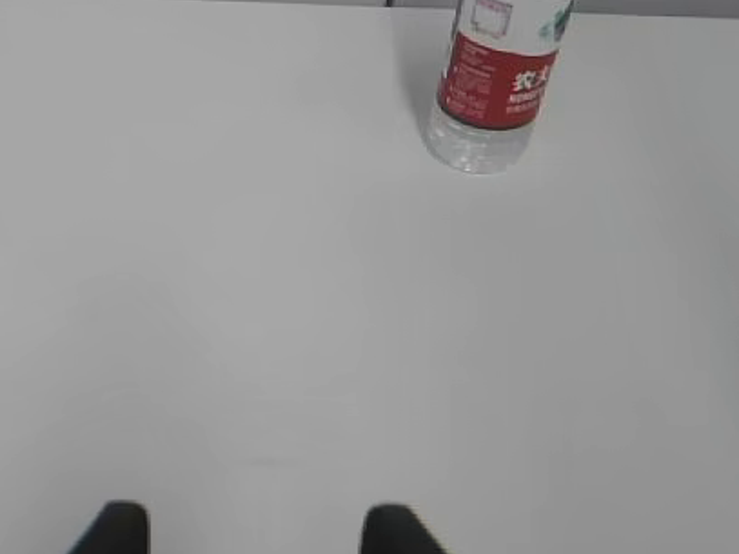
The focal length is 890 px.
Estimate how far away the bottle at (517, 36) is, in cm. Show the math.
Physical size ≈ 5.6 cm
Endpoints: (454, 21), (558, 46)
Size in the image = √((558 − 454)² + (46 − 21)²) = 107 px
Distance = focal length × physical size ÷ size in the image = 890 × 5.6 ÷ 107 = 46.6 cm
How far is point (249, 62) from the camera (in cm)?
61.6
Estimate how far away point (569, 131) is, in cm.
56.7
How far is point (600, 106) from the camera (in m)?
0.588
